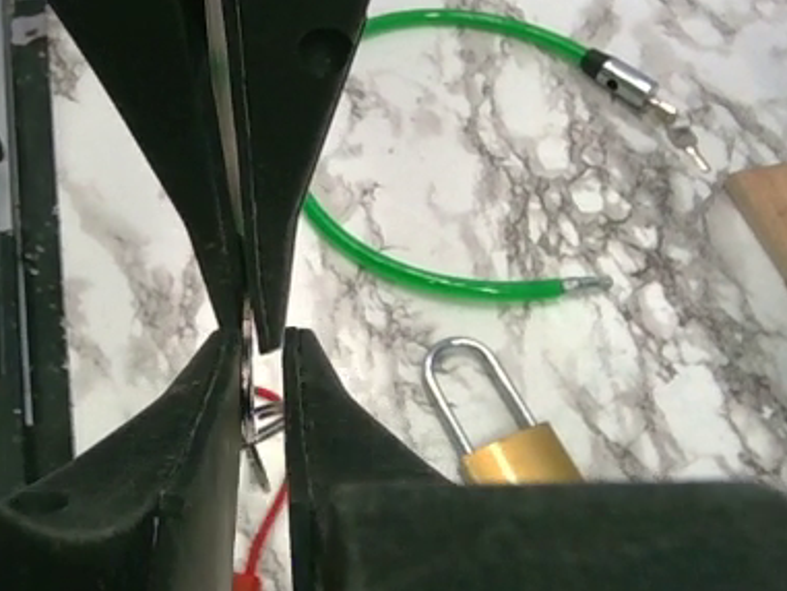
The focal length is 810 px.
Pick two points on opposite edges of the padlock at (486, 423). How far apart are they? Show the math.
Real span ≈ 4.9 cm
Opposite edges: (454, 443), (524, 402)
Span in pixels = √((524 - 454)² + (443 - 402)²) = 81 px
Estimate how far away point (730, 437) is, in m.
0.463
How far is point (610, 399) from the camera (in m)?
0.477
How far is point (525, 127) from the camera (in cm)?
59.6
